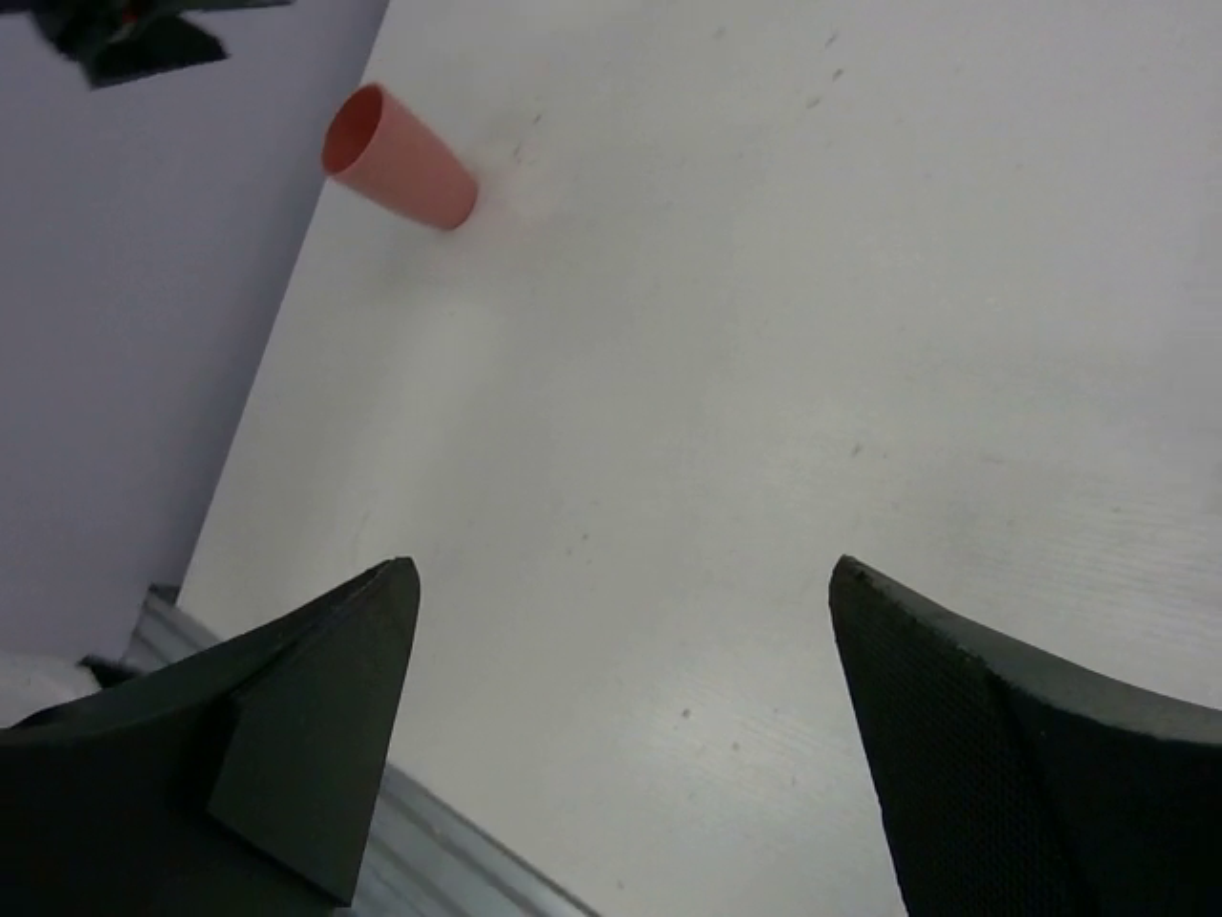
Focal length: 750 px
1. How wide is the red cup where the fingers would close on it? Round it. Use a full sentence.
The physical width of the red cup comes out to 7 cm.
